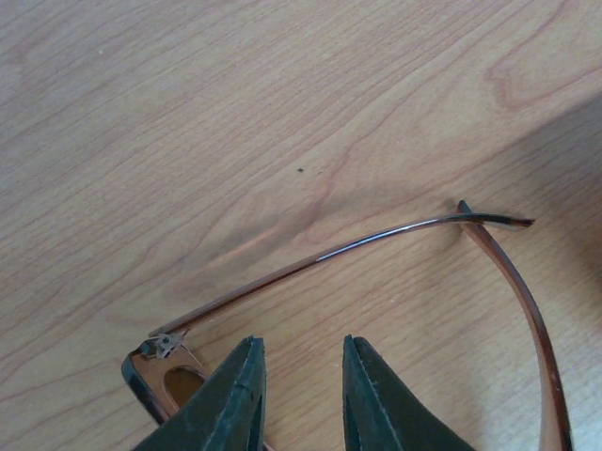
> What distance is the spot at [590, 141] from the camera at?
Roughly 15.5 cm
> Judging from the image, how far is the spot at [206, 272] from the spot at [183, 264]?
Roughly 1.0 cm
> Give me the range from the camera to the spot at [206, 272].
Roughly 14.7 cm
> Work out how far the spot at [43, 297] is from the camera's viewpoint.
Roughly 14.7 cm
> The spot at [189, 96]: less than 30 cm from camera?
Yes
